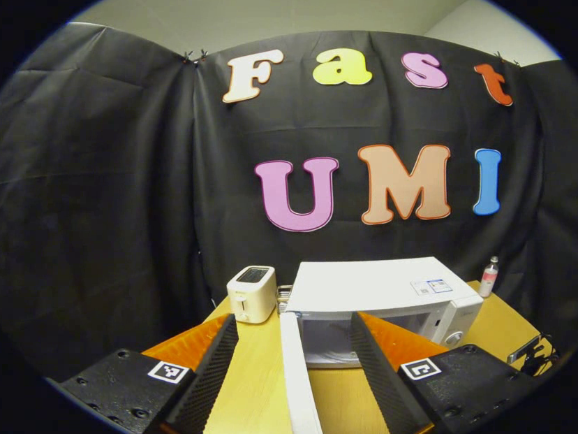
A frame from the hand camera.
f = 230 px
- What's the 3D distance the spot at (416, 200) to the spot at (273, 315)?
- Looks like 25.9 in.
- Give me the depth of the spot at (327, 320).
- I'd estimate 14.2 in.
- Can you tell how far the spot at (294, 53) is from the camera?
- That's 26.6 in.
